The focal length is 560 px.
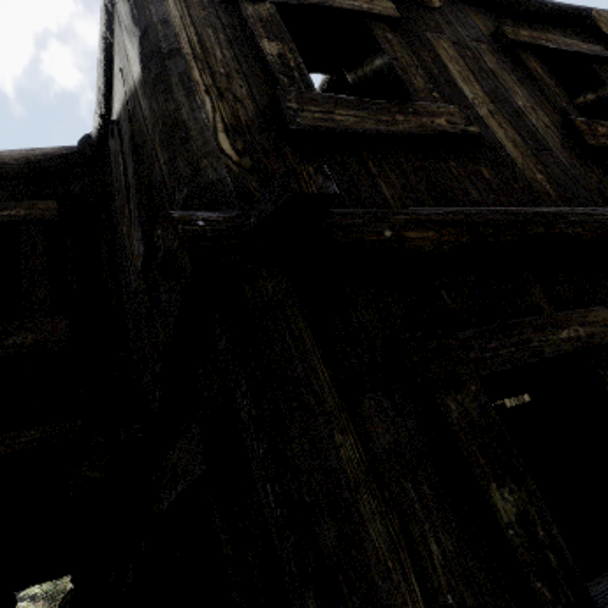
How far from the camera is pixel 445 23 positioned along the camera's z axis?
4546mm

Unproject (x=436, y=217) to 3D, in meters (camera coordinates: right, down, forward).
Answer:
(0.63, -0.40, 2.70)

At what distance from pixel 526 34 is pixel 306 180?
12.0 ft

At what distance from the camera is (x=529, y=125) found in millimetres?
4001

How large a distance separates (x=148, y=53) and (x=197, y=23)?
0.43 m

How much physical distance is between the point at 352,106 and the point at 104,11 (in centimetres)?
204

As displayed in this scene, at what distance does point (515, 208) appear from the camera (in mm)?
3078

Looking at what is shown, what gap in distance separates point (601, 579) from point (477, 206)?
77.0 inches

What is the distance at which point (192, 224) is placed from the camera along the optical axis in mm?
2112

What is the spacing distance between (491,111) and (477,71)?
0.51 metres

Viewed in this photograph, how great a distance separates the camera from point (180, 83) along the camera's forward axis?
287 cm

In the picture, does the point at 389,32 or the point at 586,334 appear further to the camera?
the point at 389,32

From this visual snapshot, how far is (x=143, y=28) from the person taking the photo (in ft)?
10.5

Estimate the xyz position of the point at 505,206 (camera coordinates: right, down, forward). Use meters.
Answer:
(1.16, -0.55, 3.26)

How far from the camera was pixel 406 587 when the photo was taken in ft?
5.41

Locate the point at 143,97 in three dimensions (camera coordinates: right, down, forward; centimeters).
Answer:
(-87, -111, 316)

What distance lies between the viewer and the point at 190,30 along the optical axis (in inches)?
125

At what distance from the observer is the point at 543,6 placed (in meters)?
5.43

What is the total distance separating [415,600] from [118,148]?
361cm
